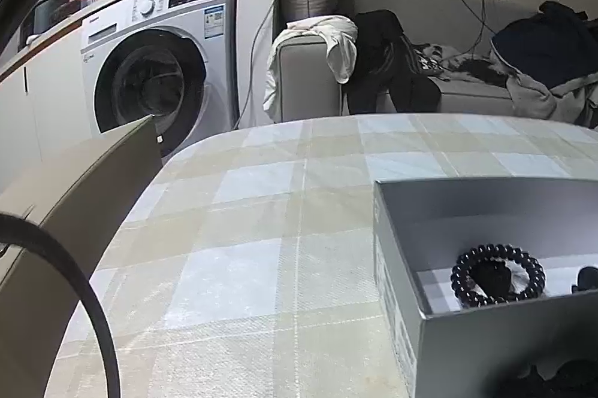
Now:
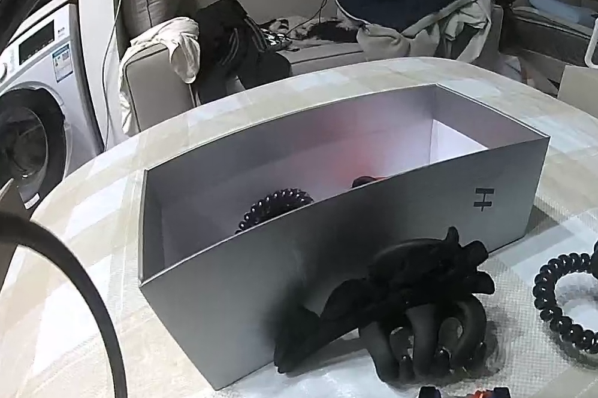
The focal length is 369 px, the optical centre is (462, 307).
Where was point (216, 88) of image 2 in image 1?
[366, 96]
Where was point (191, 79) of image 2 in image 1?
[343, 80]
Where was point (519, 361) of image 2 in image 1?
out of view
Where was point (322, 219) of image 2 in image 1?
[586, 307]
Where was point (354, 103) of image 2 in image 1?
[573, 185]
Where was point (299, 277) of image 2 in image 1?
[544, 346]
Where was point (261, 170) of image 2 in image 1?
[481, 220]
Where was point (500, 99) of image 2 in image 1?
out of view
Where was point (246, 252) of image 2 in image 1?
[525, 318]
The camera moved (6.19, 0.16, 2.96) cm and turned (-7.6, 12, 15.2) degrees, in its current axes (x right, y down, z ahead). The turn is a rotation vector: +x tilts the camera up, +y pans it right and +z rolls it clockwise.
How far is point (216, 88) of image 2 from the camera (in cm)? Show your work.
Same point in image 1: (366, 96)
Lens distortion: too large to triangulate
Depth by eye ≈ 70.6 cm
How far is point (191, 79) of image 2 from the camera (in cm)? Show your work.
Same point in image 1: (343, 80)
Lens distortion: too large to triangulate
Depth by eye ≈ 63.9 cm
